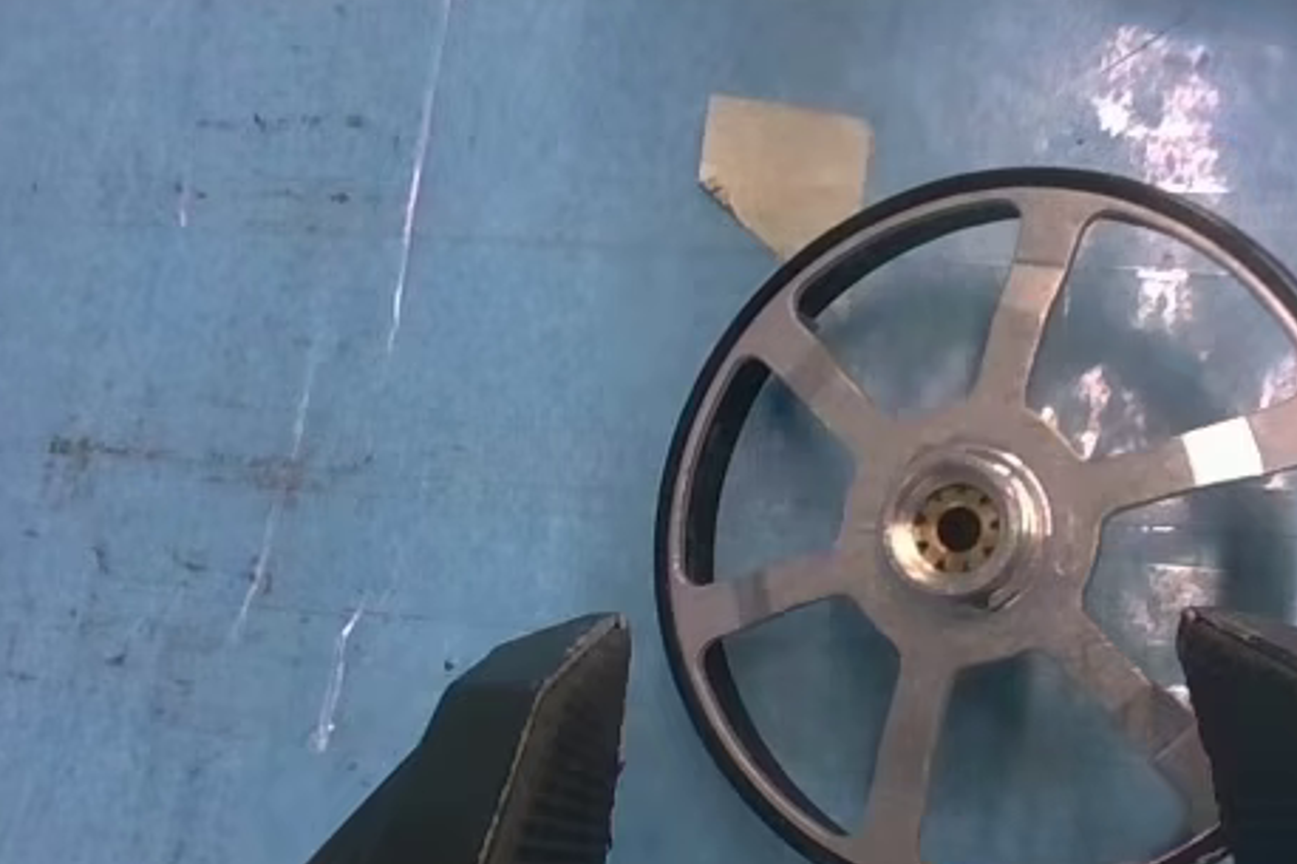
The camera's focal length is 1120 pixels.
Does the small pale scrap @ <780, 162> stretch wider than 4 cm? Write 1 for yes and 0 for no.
0

